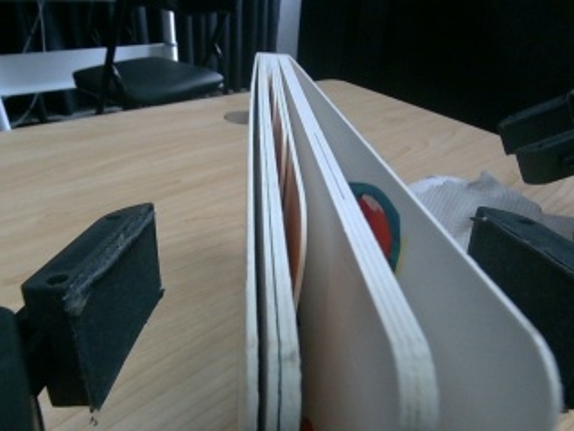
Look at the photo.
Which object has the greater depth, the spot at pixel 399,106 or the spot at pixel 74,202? The spot at pixel 399,106.
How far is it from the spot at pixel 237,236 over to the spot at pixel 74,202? 133 millimetres.
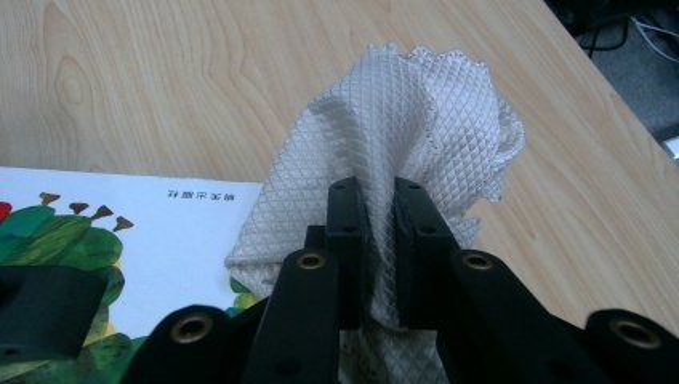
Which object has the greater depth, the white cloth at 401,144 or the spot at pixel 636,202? The spot at pixel 636,202.
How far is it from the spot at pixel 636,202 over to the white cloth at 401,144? 316 millimetres.
